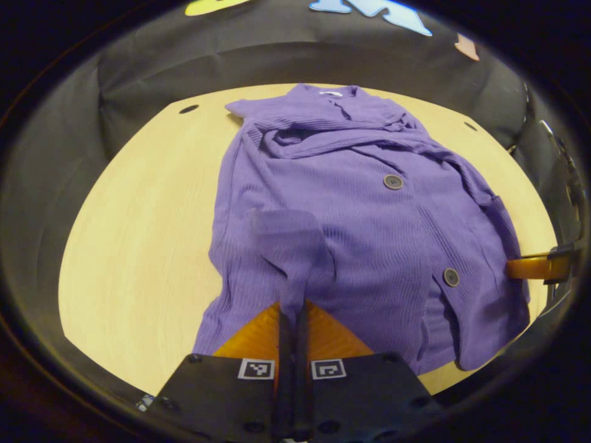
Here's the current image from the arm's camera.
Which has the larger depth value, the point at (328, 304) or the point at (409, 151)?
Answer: The point at (409, 151).
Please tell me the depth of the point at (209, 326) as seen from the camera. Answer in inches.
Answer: Approx. 5.0 inches.
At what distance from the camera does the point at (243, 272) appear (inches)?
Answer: Approx. 6.1 inches.
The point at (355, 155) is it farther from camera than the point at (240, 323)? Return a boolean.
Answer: True
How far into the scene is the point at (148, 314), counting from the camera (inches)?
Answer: Approx. 5.4 inches.
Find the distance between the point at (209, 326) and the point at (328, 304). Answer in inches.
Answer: Approx. 3.9 inches.
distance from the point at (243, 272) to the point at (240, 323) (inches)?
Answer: Approx. 1.9 inches.
